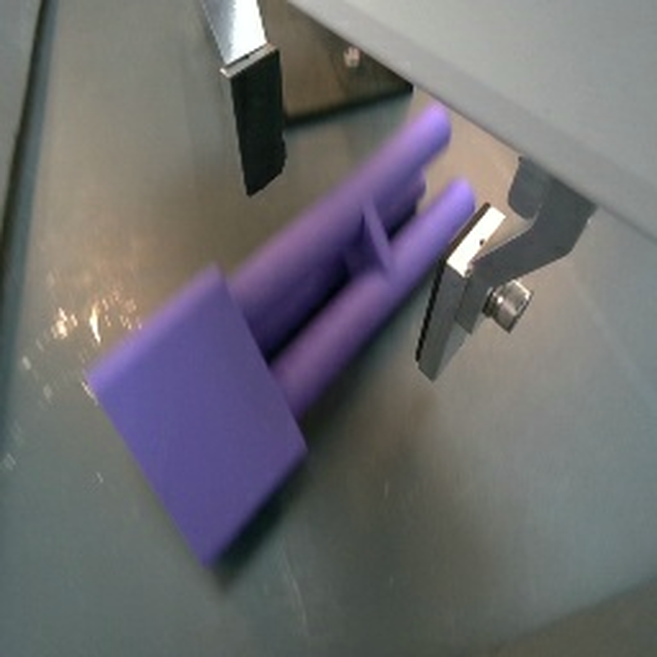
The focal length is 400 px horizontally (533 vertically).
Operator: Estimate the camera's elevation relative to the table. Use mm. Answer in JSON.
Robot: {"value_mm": 141}
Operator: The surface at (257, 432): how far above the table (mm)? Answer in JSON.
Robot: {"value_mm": 30}
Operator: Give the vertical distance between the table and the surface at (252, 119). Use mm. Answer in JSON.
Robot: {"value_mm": 55}
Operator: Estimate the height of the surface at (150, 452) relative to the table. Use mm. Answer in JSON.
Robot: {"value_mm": 42}
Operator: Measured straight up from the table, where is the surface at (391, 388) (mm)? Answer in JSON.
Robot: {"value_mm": 0}
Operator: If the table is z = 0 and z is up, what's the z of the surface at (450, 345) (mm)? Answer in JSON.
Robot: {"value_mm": 28}
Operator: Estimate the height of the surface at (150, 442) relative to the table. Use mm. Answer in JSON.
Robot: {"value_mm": 43}
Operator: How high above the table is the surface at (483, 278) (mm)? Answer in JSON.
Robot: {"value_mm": 55}
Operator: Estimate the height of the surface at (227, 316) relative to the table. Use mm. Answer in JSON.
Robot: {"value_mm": 49}
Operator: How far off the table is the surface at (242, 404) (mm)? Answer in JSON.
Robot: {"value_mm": 36}
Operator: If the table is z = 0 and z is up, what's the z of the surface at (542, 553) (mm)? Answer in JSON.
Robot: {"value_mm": 0}
